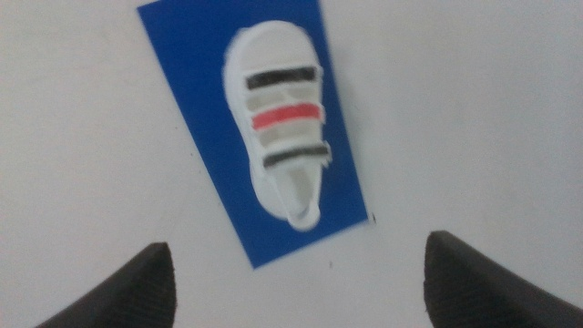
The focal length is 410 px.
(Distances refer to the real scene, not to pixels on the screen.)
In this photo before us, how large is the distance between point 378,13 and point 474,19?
0.076 meters

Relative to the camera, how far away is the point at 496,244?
0.397m

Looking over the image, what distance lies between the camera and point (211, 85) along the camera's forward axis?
25.2 centimetres

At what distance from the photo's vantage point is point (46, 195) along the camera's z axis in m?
0.250

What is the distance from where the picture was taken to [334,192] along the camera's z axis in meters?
0.312

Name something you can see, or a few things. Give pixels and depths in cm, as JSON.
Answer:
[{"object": "mat", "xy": [197, 108], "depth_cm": 25.5}, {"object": "shoe", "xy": [280, 128], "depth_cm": 22.3}]

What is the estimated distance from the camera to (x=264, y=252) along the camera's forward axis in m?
0.313

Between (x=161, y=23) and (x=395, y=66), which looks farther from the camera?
(x=395, y=66)

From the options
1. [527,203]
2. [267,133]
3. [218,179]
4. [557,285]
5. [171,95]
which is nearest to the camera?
[267,133]

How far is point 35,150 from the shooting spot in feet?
0.783

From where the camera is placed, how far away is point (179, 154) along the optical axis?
26.4cm

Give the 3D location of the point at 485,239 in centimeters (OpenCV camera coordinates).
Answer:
(18.1, 7.0, 38.8)

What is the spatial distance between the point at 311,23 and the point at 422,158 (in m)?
0.142

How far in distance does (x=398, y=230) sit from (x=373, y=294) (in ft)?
0.221

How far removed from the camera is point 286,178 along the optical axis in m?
0.230

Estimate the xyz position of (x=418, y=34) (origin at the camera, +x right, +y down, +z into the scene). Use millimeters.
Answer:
(86, -88, 280)

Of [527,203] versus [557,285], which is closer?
[527,203]

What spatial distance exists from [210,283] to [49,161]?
140 mm
